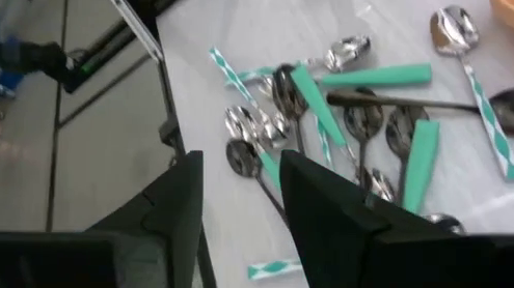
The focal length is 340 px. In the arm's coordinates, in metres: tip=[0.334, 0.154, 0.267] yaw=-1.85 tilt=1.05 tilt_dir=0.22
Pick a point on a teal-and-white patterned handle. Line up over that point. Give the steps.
Teal-and-white patterned handle: pixel (508, 162)
Spot straight below the gripper: (415, 242)
Error right in the image ≈ 0.083 m
Error up in the image ≈ 0.055 m
Image right, in the arm's axes = (cos(yaw), sin(yaw)) = (cos(-1.85), sin(-1.85)) = (-0.276, -0.961)
Image up, in the arm's axes = (-sin(yaw), cos(yaw)) = (0.961, -0.276)
Move = error right × image right + error up × image up = 0.083 × (-0.276, -0.961) + 0.055 × (0.961, -0.276) = (0.030, -0.095) m
Goal = tip + move = (0.334, 0.154) + (0.030, -0.095) = (0.364, 0.059) m
Distance to move = √(0.030² + (-0.095)²) = 0.100 m
Lined up before the move (within 0.02 m)? 0.100 ≥ 0.02, so no
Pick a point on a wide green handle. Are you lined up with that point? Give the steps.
Wide green handle: pixel (406, 74)
Spot straight below the gripper: (415, 242)
Error right in the image ≈ 0.036 m, ignoring height (the point only appears left of the landing spot because of the viewpoint)
Error up in the image ≈ 0.159 m
Image right, in the arm's axes = (cos(yaw), sin(yaw)) = (cos(-1.85), sin(-1.85)) = (-0.276, -0.961)
Image up, in the arm's axes = (-sin(yaw), cos(yaw)) = (0.961, -0.276)
Move = error right × image right + error up × image up = 0.036 × (-0.276, -0.961) + 0.159 × (0.961, -0.276) = (0.143, -0.078) m
Goal = tip + move = (0.334, 0.154) + (0.143, -0.078) = (0.477, 0.076) m
Distance to move = √(0.143² + (-0.078)²) = 0.163 m
Lined up (within 0.02 m)? 0.163 ≥ 0.02, so no
